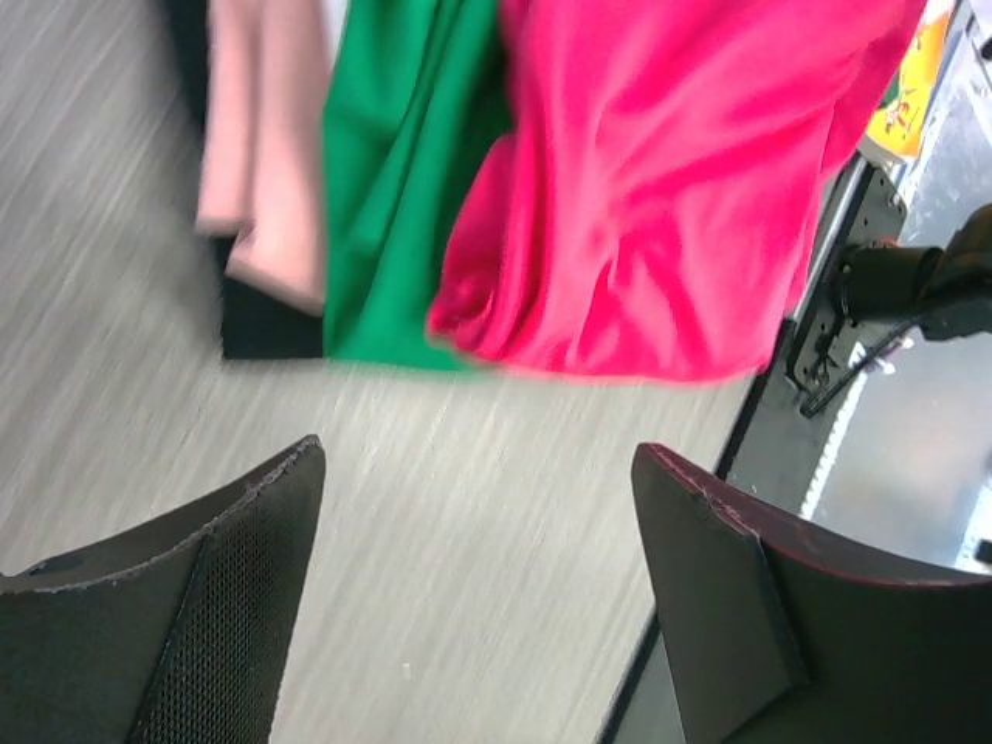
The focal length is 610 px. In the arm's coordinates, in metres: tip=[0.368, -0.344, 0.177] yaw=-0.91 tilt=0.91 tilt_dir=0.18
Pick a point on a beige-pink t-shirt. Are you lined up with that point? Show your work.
Beige-pink t-shirt: at (254, 169)
Going straight down, the gripper lands at: (314, 385)
Offset right in the image ≈ -0.034 m
Offset up in the image ≈ 0.081 m
Image right, in the arm's axes = (cos(yaw), sin(yaw)) = (cos(-0.91), sin(-0.91)) = (0.614, -0.790)
Image up, in the arm's axes = (-sin(yaw), cos(yaw)) = (0.790, 0.614)
Move = offset right * image right + offset up * image up = -0.034 * (0.614, -0.790) + 0.081 * (0.790, 0.614) = (0.043, 0.077) m
Goal = tip + move = (0.368, -0.344) + (0.043, 0.077) = (0.411, -0.267) m
Length of the move = sqrt(0.043^2 + 0.077^2) = 0.088 m
Lined up (within 0.02 m)? 0.088 >= 0.02, so no
